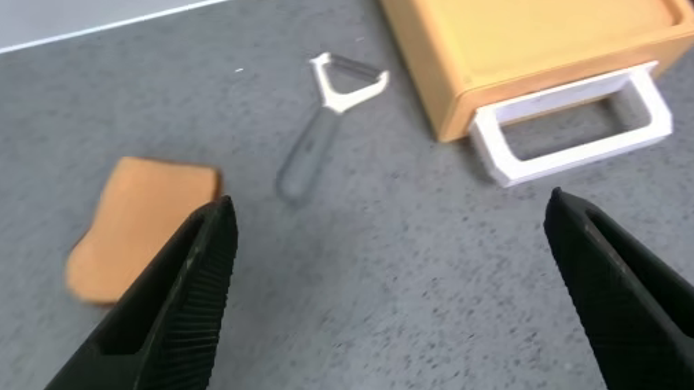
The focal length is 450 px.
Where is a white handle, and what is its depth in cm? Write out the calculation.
Location: (628, 83)
Opposite edges: (479, 151), (663, 99)
Span in pixels = sqrt((663 - 479)**2 + (151 - 99)**2) = 191 px
Real span ~ 15.0 cm
Depth = focal length * real span / span in pixels = 450 * 15.0 / 191 = 35.3 cm
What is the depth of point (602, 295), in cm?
9.5
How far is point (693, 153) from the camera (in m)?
0.375
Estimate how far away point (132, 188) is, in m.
0.334
